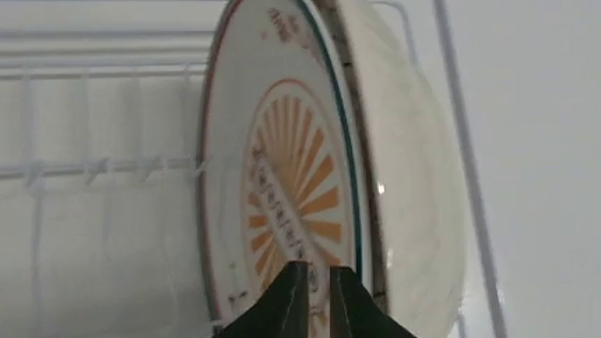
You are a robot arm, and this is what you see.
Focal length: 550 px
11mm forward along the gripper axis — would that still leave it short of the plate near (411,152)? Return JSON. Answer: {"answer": true}
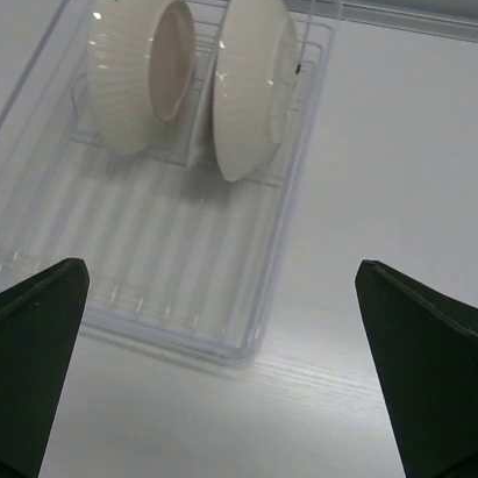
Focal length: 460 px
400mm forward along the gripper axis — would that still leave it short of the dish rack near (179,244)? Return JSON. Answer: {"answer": false}
